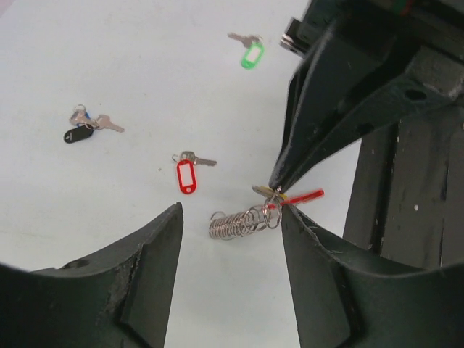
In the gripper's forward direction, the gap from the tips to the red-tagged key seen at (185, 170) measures 16.4 centimeters.
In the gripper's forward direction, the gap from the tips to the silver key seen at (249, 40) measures 37.6 centimeters.
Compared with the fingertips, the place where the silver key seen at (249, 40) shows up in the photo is higher.
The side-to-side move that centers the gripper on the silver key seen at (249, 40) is 2.6 centimeters to the right.
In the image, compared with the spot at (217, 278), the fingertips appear higher.
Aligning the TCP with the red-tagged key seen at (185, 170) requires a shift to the left.
